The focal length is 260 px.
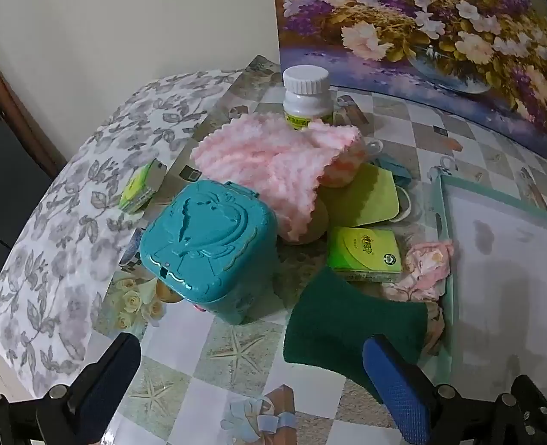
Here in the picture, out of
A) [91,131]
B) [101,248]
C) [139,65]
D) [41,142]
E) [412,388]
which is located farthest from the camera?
[41,142]

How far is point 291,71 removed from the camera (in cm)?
25.7

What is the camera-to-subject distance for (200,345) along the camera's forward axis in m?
0.200

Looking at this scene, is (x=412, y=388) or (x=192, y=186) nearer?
(x=412, y=388)

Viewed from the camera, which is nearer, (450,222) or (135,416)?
(135,416)

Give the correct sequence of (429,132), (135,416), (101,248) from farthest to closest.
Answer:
(429,132), (101,248), (135,416)

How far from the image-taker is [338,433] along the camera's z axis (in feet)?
0.483

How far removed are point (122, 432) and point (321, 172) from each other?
27.9 centimetres

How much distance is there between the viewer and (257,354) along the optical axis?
0.193m

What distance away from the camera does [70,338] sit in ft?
0.679

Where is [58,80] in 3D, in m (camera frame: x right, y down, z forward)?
(-0.755, -0.570, 0.617)

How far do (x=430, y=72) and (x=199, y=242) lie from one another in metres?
0.464

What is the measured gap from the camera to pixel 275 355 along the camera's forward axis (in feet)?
0.629

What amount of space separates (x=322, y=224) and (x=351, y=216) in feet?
0.100

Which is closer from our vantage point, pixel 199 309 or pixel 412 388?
pixel 412 388

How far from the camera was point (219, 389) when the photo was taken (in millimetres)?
177

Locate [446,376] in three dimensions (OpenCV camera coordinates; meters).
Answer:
(0.137, 0.110, 0.143)

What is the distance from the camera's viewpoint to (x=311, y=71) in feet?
0.835

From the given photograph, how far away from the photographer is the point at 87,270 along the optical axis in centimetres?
25.6

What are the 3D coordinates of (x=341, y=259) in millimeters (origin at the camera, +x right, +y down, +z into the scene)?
(55, 29, 206)

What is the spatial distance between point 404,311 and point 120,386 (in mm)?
166

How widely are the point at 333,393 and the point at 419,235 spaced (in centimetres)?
17.4

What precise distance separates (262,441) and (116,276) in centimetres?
21.0
